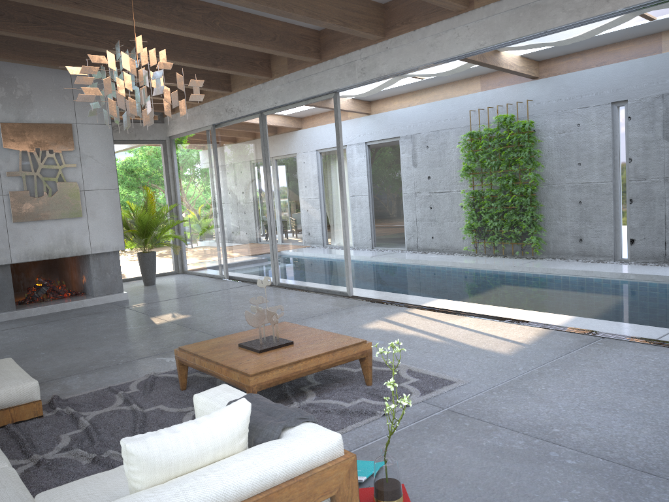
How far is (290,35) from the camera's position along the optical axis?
7191 millimetres

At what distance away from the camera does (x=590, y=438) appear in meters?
3.20

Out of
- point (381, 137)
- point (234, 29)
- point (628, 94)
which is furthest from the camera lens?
point (381, 137)

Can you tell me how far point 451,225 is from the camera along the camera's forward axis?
11.6 meters

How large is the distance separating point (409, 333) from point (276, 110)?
14.7 ft

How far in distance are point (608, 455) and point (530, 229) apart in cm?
743

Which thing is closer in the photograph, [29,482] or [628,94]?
[29,482]

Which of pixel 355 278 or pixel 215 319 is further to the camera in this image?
pixel 355 278

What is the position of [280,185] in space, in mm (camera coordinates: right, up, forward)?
(-826, 1006, 8874)

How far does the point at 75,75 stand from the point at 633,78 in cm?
822

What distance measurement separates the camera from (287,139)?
858 centimetres

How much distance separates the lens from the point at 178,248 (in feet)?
33.7

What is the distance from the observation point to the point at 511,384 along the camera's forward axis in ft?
13.5

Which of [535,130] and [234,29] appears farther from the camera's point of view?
[535,130]

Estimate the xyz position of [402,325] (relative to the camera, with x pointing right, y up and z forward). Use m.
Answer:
(0.71, -0.78, 6.06)

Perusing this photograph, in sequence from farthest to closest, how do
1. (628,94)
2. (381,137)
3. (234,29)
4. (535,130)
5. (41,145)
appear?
1. (381,137)
2. (535,130)
3. (628,94)
4. (41,145)
5. (234,29)

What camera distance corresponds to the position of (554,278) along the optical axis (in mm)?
8552

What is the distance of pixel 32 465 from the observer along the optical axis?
3.34 metres

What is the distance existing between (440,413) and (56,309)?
661 cm

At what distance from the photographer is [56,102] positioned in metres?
8.25

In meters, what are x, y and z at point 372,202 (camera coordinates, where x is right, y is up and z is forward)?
(0.89, 1.13, 13.45)

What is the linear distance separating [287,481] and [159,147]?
1030 centimetres

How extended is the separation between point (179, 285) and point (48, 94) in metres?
3.67
